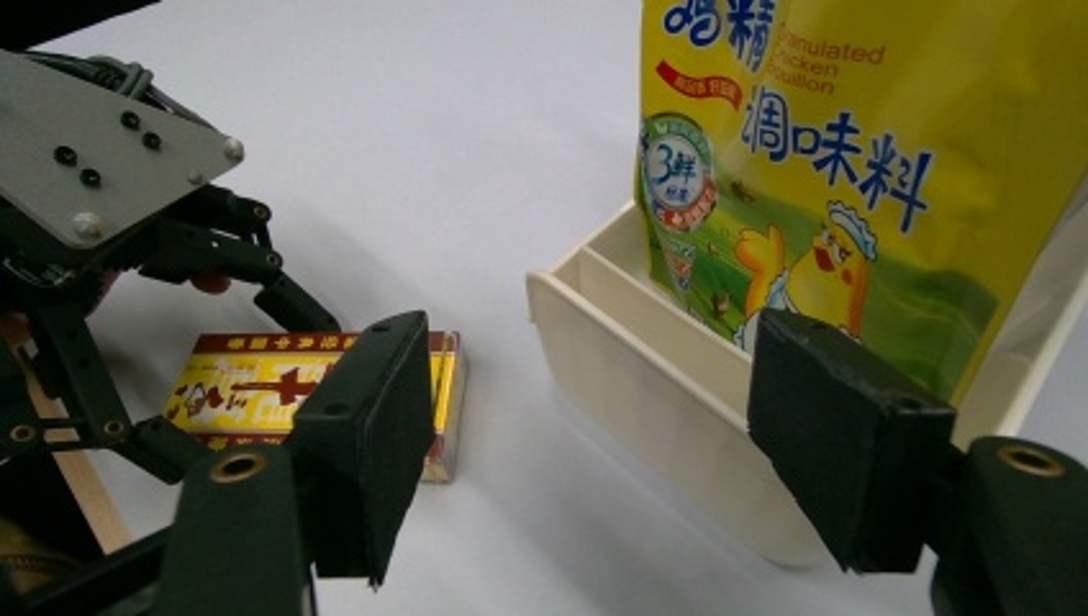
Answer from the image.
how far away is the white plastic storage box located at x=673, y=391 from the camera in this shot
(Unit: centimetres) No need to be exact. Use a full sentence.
As far as I can tell, the white plastic storage box located at x=673, y=391 is 15 centimeters from the camera.
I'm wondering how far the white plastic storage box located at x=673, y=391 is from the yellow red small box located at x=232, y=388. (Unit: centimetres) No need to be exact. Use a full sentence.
The distance separating the yellow red small box located at x=232, y=388 and the white plastic storage box located at x=673, y=391 is roughly 18 centimeters.
